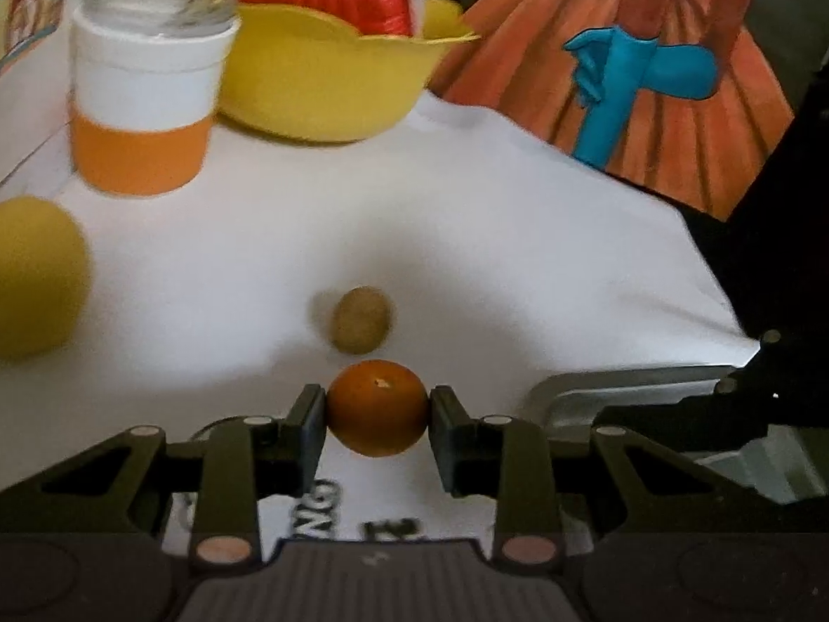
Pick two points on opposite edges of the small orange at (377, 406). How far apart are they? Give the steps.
Real size ≈ 3.0 cm
Opposite edges: (377, 360), (377, 456)
Size in pixels = 456 - 360 = 96 px
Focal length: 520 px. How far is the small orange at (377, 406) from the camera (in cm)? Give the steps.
Depth = focal length · real size / size in pixels = 520 · 3.0 / 96 = 16.2 cm
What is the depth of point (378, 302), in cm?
21.9
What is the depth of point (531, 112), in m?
0.729
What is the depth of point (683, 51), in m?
0.630
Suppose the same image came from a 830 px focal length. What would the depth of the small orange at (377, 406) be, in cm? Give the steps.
Depth = focal length · real size / size in pixels = 830 · 3.0 / 96 = 25.9 cm
